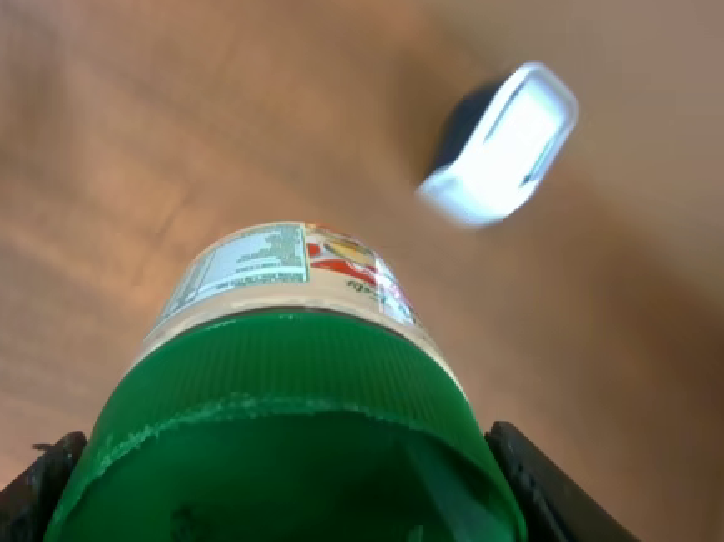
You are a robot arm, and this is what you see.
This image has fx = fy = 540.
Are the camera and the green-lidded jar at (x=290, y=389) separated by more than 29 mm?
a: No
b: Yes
b

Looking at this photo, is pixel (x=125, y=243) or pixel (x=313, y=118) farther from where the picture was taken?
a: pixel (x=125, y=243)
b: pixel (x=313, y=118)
b

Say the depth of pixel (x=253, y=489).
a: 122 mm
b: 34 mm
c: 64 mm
c

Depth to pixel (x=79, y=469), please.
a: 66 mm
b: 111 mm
a

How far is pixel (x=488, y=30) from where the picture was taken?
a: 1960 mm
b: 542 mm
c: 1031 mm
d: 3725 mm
b

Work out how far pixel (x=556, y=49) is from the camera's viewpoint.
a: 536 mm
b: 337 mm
a

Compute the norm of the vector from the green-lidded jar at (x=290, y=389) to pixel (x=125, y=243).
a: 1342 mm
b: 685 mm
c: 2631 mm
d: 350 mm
d

